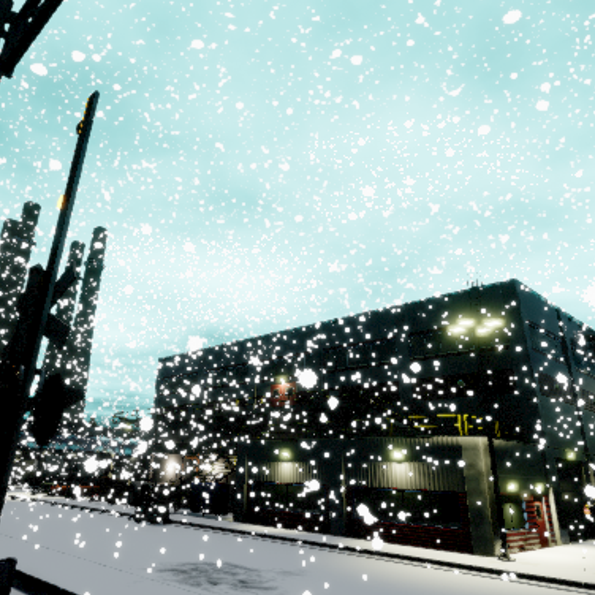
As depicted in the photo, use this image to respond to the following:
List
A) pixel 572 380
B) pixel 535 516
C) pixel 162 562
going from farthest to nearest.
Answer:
pixel 572 380 → pixel 535 516 → pixel 162 562

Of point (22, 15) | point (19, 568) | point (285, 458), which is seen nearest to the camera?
point (22, 15)

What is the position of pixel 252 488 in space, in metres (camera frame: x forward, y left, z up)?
(34.01, 3.07, -12.27)

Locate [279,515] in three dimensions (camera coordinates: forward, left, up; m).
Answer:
(31.98, 1.24, -13.06)

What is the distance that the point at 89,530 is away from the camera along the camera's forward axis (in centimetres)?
2803

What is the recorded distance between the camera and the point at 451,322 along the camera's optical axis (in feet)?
118

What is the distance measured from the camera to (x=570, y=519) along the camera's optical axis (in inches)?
1272

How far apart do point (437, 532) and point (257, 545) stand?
8.57 m

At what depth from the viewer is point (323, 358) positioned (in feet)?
141

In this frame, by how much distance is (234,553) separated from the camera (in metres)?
22.8

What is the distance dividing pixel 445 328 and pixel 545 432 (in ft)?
28.3

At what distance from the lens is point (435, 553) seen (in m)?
23.7

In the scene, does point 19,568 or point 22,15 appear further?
point 19,568

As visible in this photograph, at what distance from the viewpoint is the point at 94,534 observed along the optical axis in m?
26.8

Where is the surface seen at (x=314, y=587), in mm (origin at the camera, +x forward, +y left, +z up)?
(16590, -431, -8895)

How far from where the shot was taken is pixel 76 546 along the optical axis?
2235cm

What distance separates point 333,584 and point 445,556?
304 inches

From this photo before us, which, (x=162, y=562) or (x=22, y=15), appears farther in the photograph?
(x=162, y=562)

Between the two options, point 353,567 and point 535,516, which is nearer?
point 353,567

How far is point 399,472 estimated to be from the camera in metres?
27.3

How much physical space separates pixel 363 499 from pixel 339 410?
39.6 feet

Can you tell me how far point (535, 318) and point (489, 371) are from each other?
6.49 m

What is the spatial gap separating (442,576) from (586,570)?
5.76m
